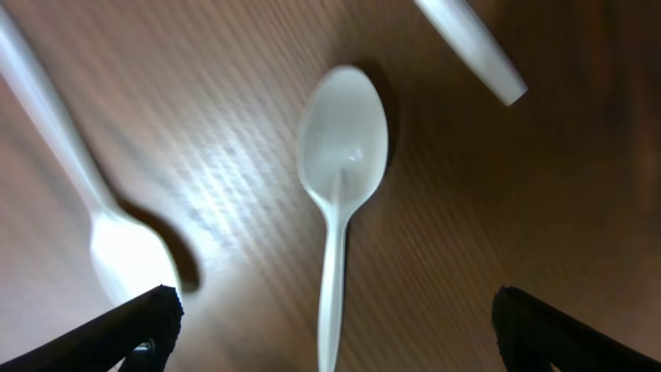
Suppose the handle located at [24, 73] moved straight down the image without any sideways drift. Would it end up in the right half of the frame?
Answer: no
With pixel x growing to the right, is the handle's x-coordinate smaller or larger than the gripper's in the camera image?
Answer: smaller
